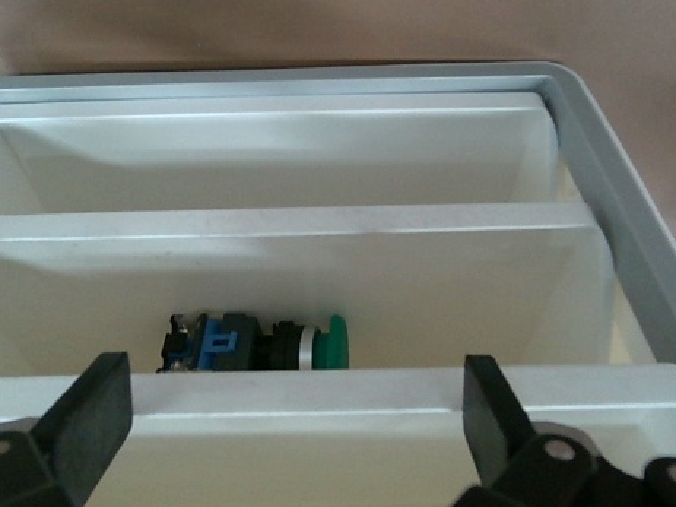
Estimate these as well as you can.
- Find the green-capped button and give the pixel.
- (254, 345)
